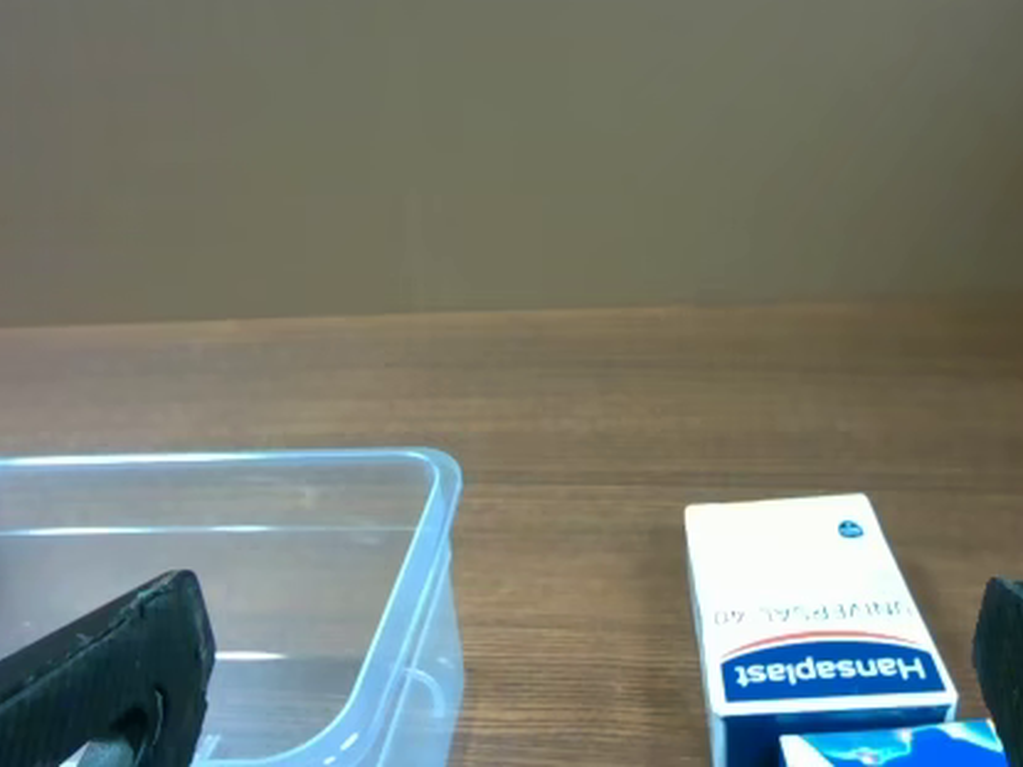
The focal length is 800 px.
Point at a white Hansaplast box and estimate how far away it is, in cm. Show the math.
Location: (822, 659)
Edges: (697, 639), (917, 611)
Apparent size = √((917 - 697)² + (639 - 611)²) = 222 px
Physical size ≈ 8.1 cm
Depth = focal length × physical size / apparent size = 800 × 8.1 / 222 = 29.2 cm
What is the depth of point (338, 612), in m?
0.33
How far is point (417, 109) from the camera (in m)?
0.58
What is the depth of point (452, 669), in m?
0.31
